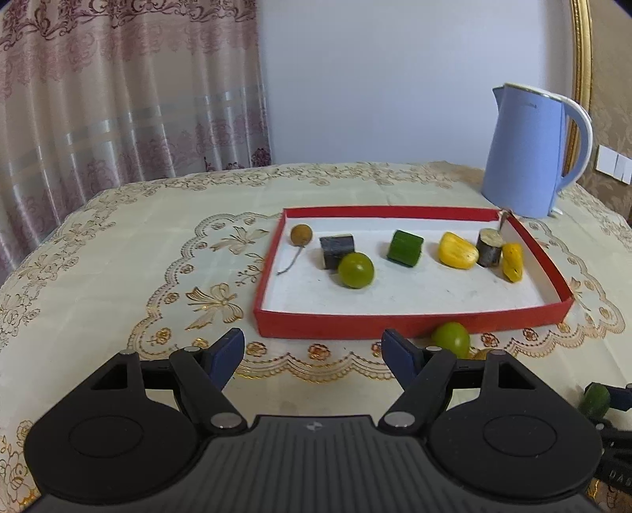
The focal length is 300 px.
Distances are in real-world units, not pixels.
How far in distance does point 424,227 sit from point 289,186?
10.07 inches

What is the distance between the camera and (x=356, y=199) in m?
0.47

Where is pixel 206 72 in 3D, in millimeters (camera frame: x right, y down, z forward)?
(-414, -736, 916)

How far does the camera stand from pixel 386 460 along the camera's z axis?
0.157 feet

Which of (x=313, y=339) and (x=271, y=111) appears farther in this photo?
(x=271, y=111)

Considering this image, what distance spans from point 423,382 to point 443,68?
1.18 m

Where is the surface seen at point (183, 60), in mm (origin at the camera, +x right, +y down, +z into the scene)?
(-451, -697, 774)

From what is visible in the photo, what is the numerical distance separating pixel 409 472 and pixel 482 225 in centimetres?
40.1

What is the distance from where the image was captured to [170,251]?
0.37 meters

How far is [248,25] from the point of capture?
37.45 inches

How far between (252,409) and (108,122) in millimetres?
880

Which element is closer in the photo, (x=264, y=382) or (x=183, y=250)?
(x=264, y=382)

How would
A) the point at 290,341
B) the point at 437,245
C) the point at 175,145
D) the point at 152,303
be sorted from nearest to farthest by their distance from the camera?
the point at 290,341 < the point at 152,303 < the point at 437,245 < the point at 175,145

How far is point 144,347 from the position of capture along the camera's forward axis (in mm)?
236

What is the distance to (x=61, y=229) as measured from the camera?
46.7 centimetres

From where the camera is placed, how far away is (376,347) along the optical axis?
0.23 meters

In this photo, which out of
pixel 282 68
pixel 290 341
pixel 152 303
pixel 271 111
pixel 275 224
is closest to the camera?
pixel 290 341

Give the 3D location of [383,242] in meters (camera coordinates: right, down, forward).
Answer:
(0.086, -0.025, 0.357)

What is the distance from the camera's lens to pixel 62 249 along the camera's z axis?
1.290 feet

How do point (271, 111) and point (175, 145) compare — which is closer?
point (175, 145)

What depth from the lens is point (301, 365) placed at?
0.23 m

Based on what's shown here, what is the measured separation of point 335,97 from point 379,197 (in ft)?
2.75

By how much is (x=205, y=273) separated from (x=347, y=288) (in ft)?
0.53
